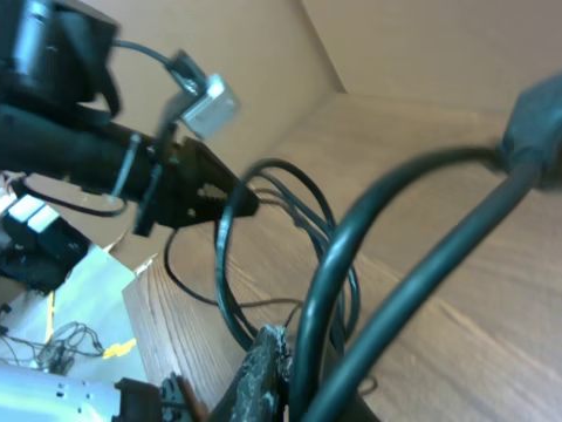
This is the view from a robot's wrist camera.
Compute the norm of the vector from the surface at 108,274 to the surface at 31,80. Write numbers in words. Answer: Three thousand one hundred sixty-four millimetres.
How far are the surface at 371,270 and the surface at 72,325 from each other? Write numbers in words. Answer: Two thousand nine hundred one millimetres.
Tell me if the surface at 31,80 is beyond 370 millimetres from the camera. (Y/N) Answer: N.
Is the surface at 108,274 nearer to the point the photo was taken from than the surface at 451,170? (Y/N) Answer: N.
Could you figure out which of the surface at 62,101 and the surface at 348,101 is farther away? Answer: The surface at 348,101.
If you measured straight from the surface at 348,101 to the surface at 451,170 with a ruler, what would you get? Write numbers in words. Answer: Four hundred sixty-nine millimetres.
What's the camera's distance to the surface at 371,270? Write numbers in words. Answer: Six hundred two millimetres.
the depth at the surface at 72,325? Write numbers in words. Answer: Two thousand eight hundred fifty-nine millimetres.
